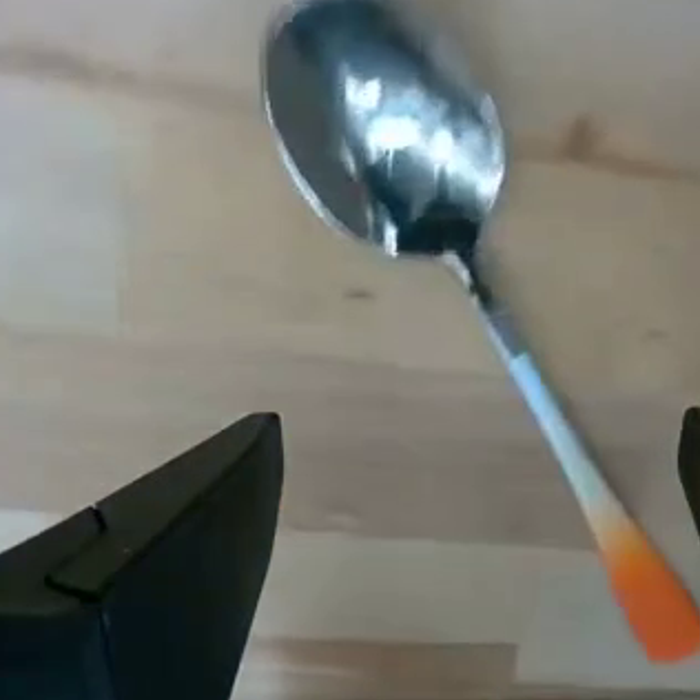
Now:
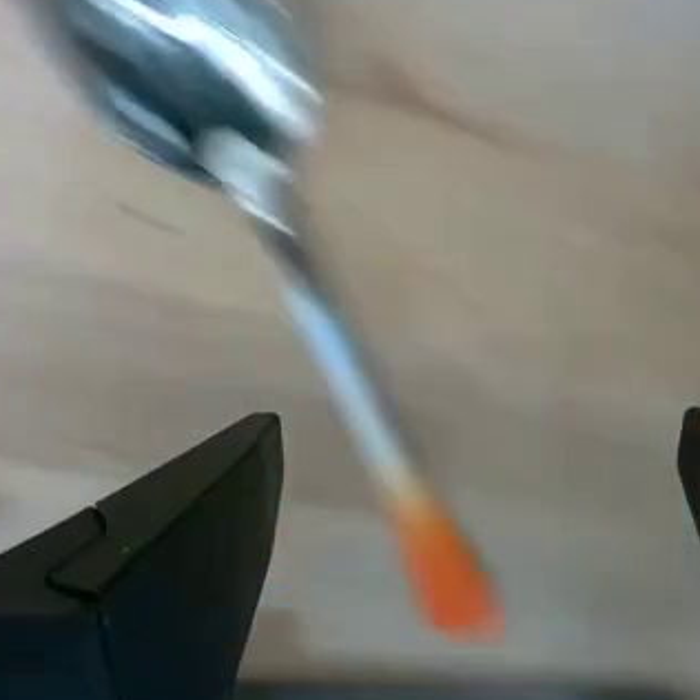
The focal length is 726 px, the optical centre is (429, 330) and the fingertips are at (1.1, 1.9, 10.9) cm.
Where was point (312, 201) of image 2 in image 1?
[508, 263]
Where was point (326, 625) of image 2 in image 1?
[537, 656]
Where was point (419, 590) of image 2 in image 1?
[628, 621]
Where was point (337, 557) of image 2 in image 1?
[552, 591]
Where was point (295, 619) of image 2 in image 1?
[516, 651]
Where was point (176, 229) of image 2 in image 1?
[399, 308]
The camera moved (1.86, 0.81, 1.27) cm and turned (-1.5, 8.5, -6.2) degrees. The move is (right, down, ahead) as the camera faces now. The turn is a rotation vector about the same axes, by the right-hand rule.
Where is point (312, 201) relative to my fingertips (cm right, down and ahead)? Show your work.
In image 1: (508, 263)
Lens distortion: small
Corrected for the turn = (508, 263) rotated by (1.5, -8.5, 6.2) degrees = (408, 247)
Shift in x = 408 - 312 = 96 px
Pixels from centre = 408 - 429 = -21 px
Depth = (focal length * move right - pixels from centre * move ahead) / shift = (726 * 1.86 - (-21) * 1.27) / 96 = (1350.36 - (-26.67)) / 96 = 1377.03 / 96 = 14.3 cm
Right of the camera = (x - centre x) * depth / focal length = (312 - 429) * 14.3 / 726 = -2.3 cm
Down from the camera = (y - centre y) * depth / focal length = (201 - 330) * 14.3 / 726 = -2.5 cm
Offset = (right, down, depth) - fingertips = (-2.3, -2.5, 14.3) - (1.1, 1.9, 10.9) = (-3.4, -4.4, 3.4) cm
If I closed now, would that point be between the fingertips? no
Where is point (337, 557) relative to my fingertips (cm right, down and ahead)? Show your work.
In image 1: (552, 591)
Lens distortion: small
Corrected for the turn = (552, 591) rotated by (1.5, -8.5, 6.2) degrees = (416, 573)
Shift in x = 416 - 337 = 79 px
Pixels from centre = 416 - 429 = -13 px
Depth = (focal length * move right - pixels from centre * move ahead) / shift = (726 * 1.86 - (-13) * 1.27) / 79 = (1350.36 - (-16.51)) / 79 = 1366.87 / 79 = 17.3 cm
Right of the camera = (x - centre x) * depth / focal length = (337 - 429) * 17.3 / 726 = -2.2 cm
Down from the camera = (y - centre y) * depth / focal length = (557 - 330) * 17.3 / 726 = 5.4 cm
Offset = (right, down, depth) - fingertips = (-2.2, 5.4, 17.3) - (1.1, 1.9, 10.9) = (-3.3, 3.5, 6.4) cm
If I closed now, would that point be between the fingertips? no
